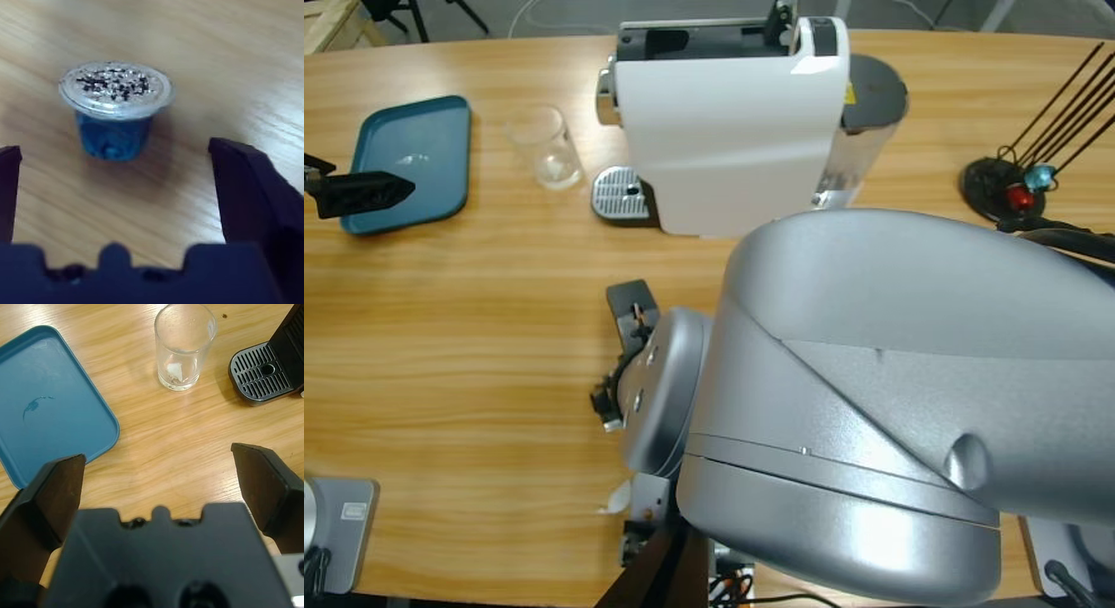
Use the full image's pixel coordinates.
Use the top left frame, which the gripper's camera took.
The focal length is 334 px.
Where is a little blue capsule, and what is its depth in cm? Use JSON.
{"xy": [115, 110], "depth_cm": 9.4}
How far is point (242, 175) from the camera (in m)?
0.090
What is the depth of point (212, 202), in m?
0.125
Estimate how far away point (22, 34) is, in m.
0.125
